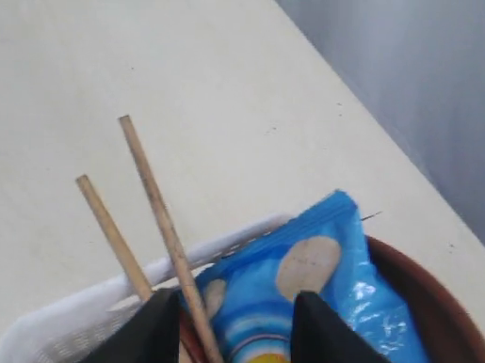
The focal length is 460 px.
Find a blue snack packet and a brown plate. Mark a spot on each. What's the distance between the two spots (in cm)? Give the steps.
Blue snack packet: at (319, 273), depth: about 17.2 cm
Brown plate: at (437, 311), depth: about 16.6 cm
Difference across the image: about 4.2 cm
Depth difference = 17.2 - 16.6 = 0.6 cm
Distance = sqrt(difference across the image^2 + depth difference^2) = sqrt(4.2^2 + 0.6^2) = 4.2 cm
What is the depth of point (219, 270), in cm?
21.3
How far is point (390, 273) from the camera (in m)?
0.173
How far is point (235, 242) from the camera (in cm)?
20.7
